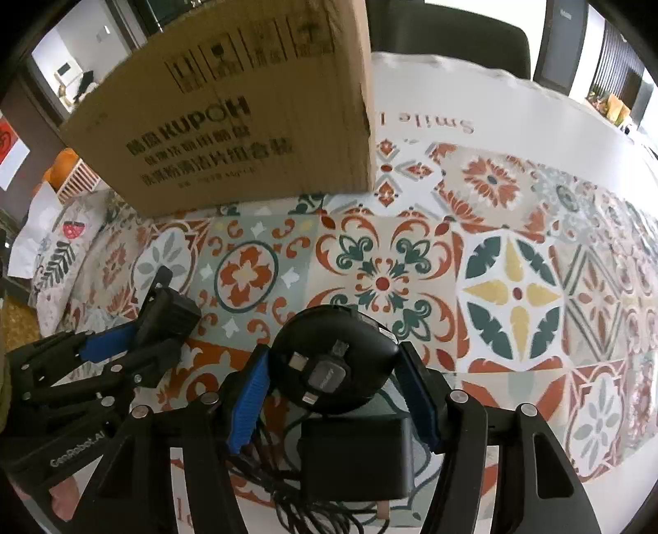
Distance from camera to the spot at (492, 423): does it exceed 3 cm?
yes
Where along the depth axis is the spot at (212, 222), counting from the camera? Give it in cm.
Around 19.3 cm.
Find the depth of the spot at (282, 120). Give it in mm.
Maybe 117 mm.
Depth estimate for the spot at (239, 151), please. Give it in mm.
The spot at (239, 151) sits about 139 mm away.
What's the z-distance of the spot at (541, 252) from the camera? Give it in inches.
Depth: 5.5 in.
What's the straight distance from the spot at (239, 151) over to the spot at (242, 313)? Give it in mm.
Just about 105 mm.
